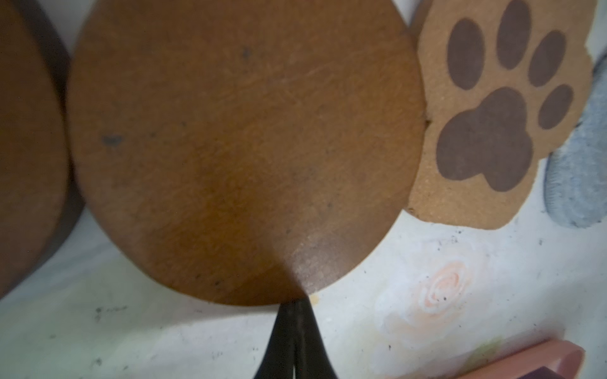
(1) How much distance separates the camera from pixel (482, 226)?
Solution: 0.117 m.
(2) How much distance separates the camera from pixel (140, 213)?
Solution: 0.061 m.
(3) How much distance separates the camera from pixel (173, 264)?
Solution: 0.067 m.
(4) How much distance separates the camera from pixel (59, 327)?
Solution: 0.072 m.
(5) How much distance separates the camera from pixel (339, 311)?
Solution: 0.108 m.
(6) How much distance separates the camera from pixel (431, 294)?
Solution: 0.127 m.
